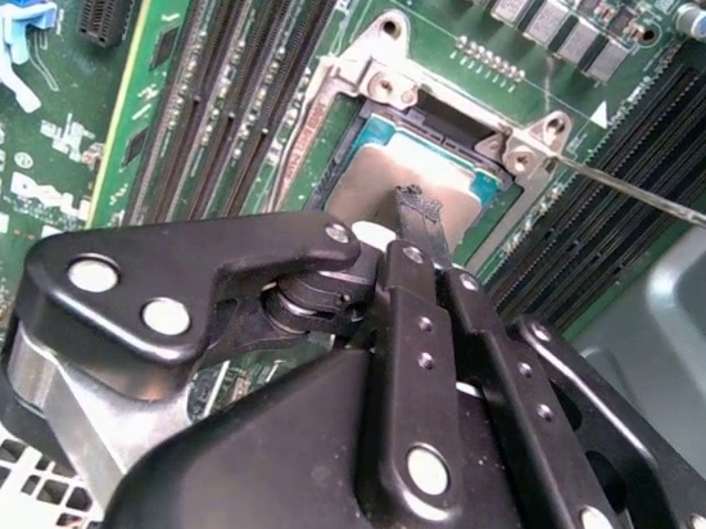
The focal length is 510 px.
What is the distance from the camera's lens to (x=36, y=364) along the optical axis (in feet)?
0.227

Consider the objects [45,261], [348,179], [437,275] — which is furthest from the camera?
[348,179]

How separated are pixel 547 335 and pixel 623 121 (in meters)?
0.074

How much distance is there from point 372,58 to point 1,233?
0.459ft

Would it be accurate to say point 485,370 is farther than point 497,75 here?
No

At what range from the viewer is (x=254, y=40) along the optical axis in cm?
13.5

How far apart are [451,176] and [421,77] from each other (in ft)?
0.098

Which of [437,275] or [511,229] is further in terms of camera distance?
[511,229]

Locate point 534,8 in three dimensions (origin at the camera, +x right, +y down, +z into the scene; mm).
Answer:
(45, -64, 122)

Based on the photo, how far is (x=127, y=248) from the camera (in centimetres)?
7.7

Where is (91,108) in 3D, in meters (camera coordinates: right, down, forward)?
(-0.077, -0.046, 0.150)

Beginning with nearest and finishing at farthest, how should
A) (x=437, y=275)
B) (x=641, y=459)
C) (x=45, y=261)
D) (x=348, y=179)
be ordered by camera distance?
(x=45, y=261) < (x=641, y=459) < (x=437, y=275) < (x=348, y=179)

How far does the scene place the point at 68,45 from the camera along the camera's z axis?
0.139m

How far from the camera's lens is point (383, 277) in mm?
106

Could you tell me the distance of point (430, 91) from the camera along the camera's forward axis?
0.137m

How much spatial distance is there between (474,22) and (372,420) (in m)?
0.110

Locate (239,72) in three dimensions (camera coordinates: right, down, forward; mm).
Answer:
(-31, -53, 139)

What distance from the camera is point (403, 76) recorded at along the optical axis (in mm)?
135

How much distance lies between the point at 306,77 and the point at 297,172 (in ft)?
0.098

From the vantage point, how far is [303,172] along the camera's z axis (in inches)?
6.24

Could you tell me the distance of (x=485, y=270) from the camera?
178mm

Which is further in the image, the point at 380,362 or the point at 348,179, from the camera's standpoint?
the point at 348,179

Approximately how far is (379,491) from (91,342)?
40 mm
